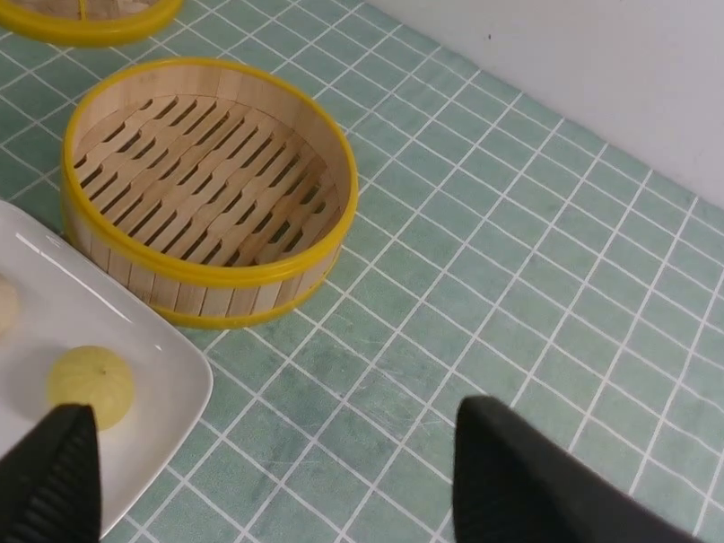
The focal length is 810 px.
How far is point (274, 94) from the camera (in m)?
0.687
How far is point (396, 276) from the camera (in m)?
0.657
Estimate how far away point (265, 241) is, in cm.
61.6
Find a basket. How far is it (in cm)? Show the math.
Position in the image: (211, 169)
Edge pixels: (79, 104), (330, 268)
Apparent size = sqrt((330 - 79)^2 + (268 - 104)^2) = 300 px
Real size ≈ 22.5 cm
Depth = focal length * real size / apparent size = 810 * 22.5 / 300 = 60.8 cm
